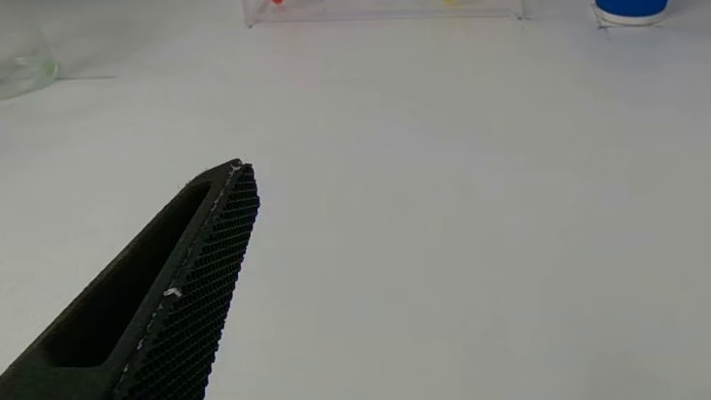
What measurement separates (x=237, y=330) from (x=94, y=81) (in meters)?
0.296

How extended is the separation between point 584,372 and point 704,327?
60 millimetres

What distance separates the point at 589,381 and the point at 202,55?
397 mm

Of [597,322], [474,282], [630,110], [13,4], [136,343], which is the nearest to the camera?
[136,343]

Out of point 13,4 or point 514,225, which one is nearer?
point 514,225

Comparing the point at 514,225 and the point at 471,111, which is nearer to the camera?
the point at 514,225

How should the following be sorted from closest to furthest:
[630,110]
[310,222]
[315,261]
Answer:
[315,261] → [310,222] → [630,110]

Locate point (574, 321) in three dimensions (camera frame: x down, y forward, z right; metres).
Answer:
(0.054, 0.267, 0.096)

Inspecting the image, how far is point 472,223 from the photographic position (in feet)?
1.068

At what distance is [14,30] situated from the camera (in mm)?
482

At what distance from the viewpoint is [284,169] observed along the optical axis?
384mm

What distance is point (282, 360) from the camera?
0.894ft

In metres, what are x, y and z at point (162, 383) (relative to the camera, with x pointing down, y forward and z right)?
(0.024, 0.089, -0.025)

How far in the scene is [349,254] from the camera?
31.8cm

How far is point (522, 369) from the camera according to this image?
252 millimetres

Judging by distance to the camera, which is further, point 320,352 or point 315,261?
point 315,261

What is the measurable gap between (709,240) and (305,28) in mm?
371

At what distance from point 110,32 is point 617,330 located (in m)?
0.495

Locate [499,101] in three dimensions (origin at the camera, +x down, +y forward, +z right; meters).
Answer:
(-0.067, 0.421, 0.099)

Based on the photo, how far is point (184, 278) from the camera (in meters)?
0.097

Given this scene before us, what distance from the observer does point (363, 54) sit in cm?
49.5

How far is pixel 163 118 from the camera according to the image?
1.470 feet

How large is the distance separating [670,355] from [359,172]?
197 millimetres
